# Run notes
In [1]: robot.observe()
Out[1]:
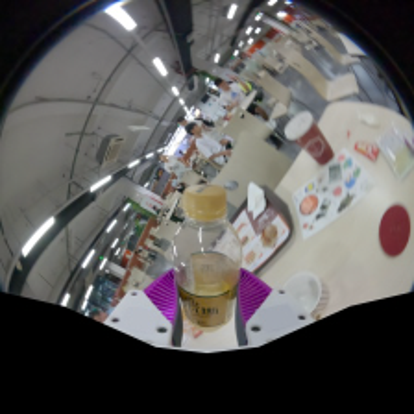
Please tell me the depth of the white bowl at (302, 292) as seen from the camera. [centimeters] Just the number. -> 22
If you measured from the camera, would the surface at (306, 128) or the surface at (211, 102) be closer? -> surface at (306, 128)
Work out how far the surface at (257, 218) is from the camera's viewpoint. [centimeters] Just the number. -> 50
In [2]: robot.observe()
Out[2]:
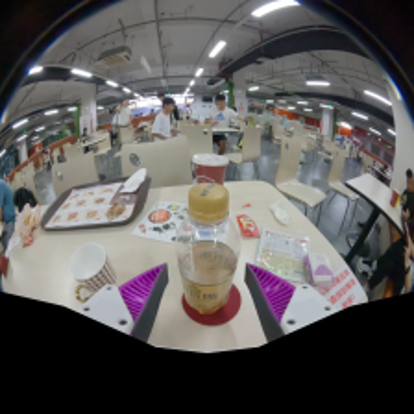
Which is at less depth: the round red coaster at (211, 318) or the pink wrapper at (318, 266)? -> round red coaster
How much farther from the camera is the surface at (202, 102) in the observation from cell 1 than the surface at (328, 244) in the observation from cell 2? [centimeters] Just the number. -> 617
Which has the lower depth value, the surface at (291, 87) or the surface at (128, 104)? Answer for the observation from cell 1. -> surface at (291, 87)
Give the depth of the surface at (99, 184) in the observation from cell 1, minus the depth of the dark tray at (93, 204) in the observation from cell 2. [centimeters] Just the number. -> 312
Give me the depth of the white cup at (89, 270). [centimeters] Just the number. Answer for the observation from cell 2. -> 22
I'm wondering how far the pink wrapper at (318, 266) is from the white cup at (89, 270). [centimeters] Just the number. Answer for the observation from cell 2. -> 42
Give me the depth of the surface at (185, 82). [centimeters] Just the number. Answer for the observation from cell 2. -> 575
